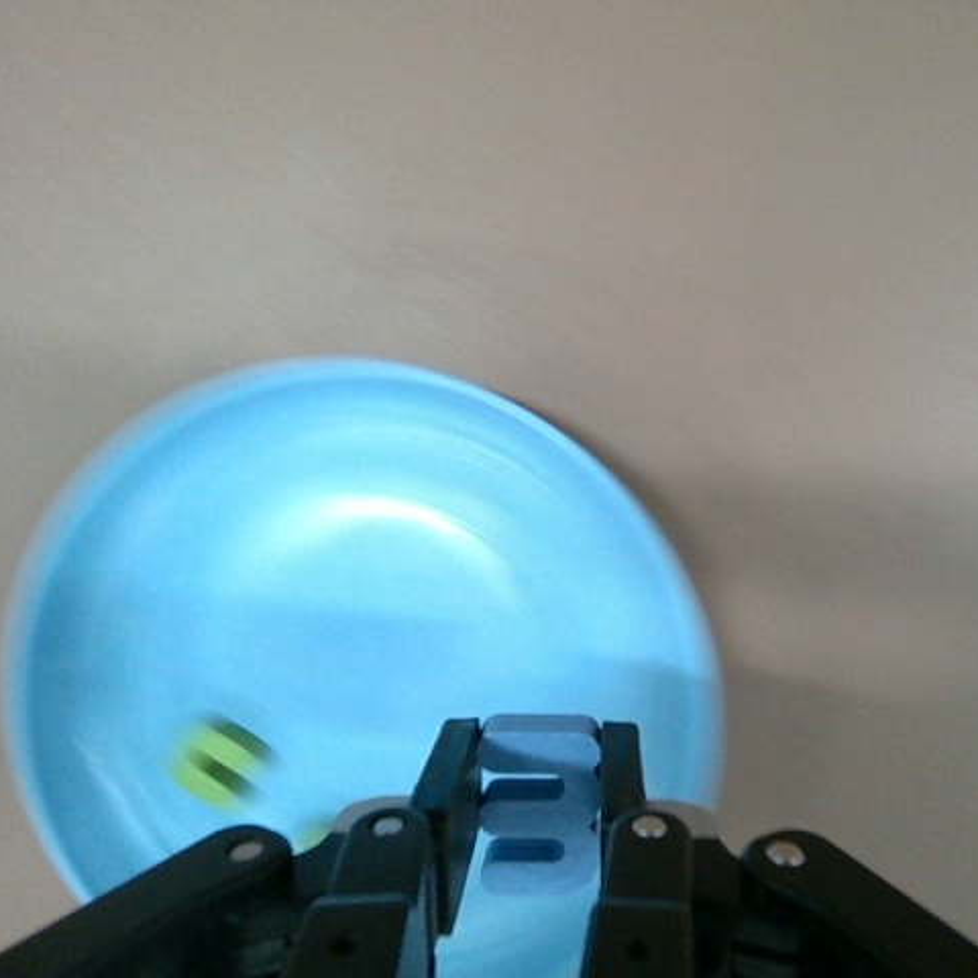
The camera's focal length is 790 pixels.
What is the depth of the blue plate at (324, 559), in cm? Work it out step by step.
Real span ≈ 18.7 cm
Edge pixels: (9, 656), (672, 557)
Apparent span = √((672 − 9)² + (656 − 557)²) = 670 px
Distance = focal length × real span ÷ apparent span = 790 × 18.7 ÷ 670 = 22.0 cm
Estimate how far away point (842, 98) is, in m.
0.224
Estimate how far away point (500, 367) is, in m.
0.235
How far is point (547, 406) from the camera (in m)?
0.235
